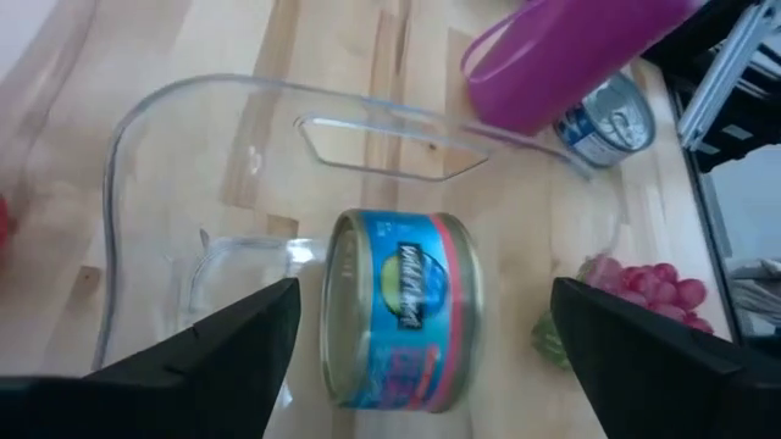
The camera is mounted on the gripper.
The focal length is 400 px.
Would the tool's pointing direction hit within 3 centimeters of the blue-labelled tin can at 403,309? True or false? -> True
